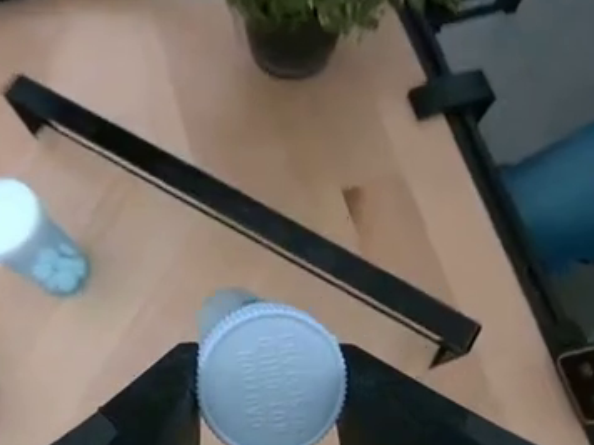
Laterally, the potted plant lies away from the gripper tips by 1.3in to the right.
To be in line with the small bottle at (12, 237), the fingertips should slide 3.0in to the left.
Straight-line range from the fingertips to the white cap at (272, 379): 0.4in.
